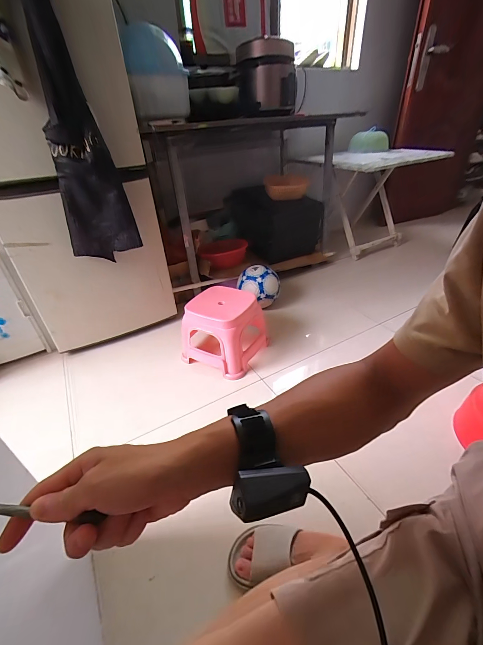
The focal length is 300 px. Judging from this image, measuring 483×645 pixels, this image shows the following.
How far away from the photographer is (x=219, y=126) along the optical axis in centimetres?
111.1

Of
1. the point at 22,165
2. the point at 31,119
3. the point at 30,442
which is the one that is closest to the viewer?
the point at 31,119

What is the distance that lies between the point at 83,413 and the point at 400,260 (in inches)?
73.23

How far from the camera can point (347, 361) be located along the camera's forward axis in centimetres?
112.7

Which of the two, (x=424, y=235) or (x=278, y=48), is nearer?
(x=278, y=48)

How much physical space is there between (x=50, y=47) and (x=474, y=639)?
48.72 inches

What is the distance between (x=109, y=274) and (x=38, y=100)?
530 mm

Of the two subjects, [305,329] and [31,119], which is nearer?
[31,119]

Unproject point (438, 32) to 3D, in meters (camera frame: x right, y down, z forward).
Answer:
(1.163, -1.707, 1.749)

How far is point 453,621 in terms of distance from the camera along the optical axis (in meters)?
0.25

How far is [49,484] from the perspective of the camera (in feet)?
0.83

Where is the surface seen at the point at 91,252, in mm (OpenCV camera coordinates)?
(-485, -228, 961)

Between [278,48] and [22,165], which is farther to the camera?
[278,48]

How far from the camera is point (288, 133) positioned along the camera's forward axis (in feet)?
5.10

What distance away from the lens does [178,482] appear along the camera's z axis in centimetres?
24.4

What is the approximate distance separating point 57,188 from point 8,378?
2.366 feet

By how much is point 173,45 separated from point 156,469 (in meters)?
1.39

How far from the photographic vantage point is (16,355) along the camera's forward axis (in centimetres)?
114.1

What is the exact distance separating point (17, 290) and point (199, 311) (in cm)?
65.1

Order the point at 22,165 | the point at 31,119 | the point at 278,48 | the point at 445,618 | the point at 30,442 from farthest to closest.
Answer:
the point at 278,48 → the point at 30,442 → the point at 22,165 → the point at 31,119 → the point at 445,618

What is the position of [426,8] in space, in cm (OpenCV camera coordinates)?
(111.4, -188.7, 178.6)

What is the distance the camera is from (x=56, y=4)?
0.89 meters

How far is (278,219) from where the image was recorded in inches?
62.09
